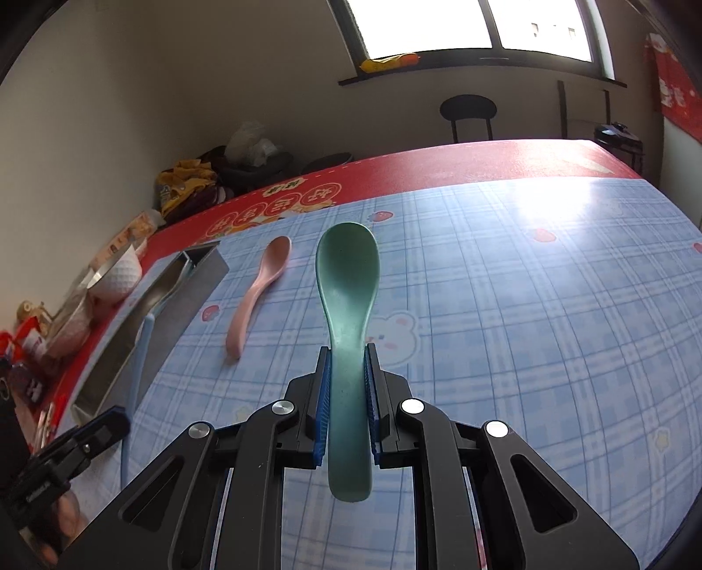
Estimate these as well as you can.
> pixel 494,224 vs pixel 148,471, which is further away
pixel 494,224
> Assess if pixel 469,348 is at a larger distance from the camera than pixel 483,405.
yes
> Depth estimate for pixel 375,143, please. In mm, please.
1089 millimetres
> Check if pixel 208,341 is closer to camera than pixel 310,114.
yes
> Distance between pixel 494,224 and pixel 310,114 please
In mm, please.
1120 millimetres
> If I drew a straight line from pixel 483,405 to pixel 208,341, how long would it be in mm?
239 millimetres
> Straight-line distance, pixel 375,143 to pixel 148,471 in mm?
1278 millimetres
